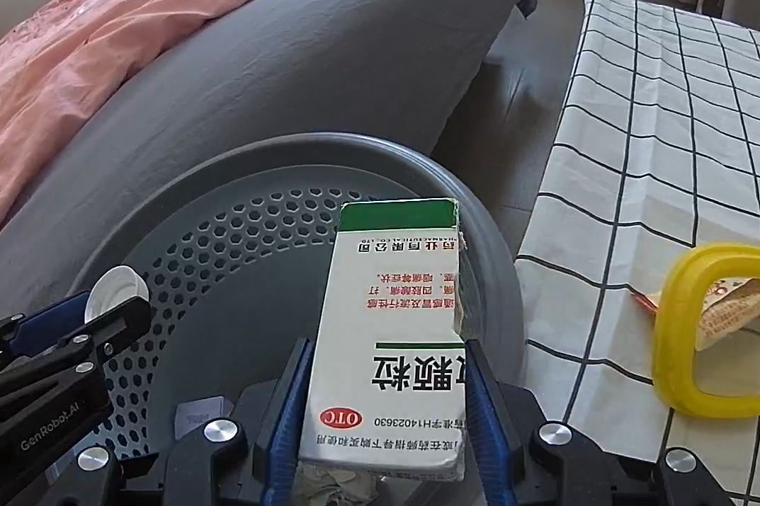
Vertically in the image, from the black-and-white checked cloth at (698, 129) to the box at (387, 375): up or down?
Down.

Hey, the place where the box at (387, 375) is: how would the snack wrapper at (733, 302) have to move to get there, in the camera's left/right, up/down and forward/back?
Left by 0.138 m; down by 0.007 m; back by 0.031 m.

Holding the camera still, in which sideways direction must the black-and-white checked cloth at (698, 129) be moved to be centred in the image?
Left.

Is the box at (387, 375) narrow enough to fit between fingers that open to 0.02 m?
Nope.

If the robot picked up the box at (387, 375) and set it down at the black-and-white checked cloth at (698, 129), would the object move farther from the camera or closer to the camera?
Farther.

